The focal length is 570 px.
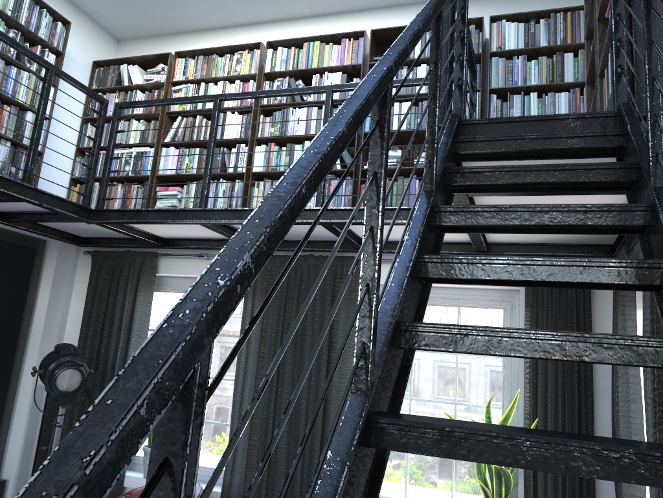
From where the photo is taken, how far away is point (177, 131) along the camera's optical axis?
4892 millimetres

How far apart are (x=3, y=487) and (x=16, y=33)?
11.6 ft

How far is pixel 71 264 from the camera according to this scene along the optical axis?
5.16m

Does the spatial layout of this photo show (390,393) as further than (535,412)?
No

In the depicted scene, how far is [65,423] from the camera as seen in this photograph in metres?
4.70

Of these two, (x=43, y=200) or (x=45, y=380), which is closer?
(x=43, y=200)

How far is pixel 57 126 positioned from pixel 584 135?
452 cm

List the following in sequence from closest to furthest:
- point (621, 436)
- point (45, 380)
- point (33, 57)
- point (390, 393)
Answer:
point (390, 393)
point (621, 436)
point (33, 57)
point (45, 380)

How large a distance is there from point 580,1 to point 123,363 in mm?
4541

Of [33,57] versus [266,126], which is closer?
[33,57]

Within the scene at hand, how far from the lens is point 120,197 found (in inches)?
194

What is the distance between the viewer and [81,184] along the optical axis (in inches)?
206

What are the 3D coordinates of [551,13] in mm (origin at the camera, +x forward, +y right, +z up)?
(4055, 1553, 1501)

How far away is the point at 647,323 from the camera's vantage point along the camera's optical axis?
7.84 ft

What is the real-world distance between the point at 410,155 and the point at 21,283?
3.38 meters

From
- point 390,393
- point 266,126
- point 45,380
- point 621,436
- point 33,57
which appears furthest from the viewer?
point 266,126

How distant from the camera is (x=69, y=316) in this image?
5115 mm

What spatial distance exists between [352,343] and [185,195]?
6.00 ft

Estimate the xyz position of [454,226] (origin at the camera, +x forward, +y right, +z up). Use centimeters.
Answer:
(167, 36, 0)

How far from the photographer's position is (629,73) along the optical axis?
207cm

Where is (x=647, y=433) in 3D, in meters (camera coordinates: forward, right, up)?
(2.35, 1.29, -0.85)

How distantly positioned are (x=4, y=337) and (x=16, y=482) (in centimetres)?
117

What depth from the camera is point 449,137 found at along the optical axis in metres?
1.90
